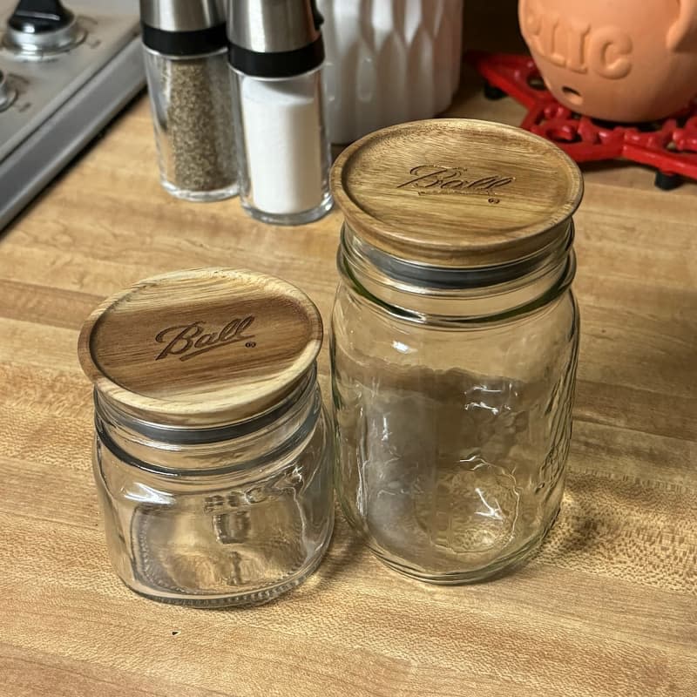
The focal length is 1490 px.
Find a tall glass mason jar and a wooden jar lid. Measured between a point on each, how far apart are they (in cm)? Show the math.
Tall glass mason jar: at (456, 342), depth ≈ 59.7 cm
Wooden jar lid: at (456, 192), depth ≈ 55.4 cm
Gap across the image ≈ 5.6 cm
Depth gap = 59.7 - 55.4 = 4.3 cm
Total distance = √(gap across the image² + depth gap²) = √(5.6² + 4.3²) = 7.1 cm
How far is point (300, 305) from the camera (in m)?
0.577
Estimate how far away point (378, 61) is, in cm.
85.9
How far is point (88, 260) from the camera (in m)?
0.806
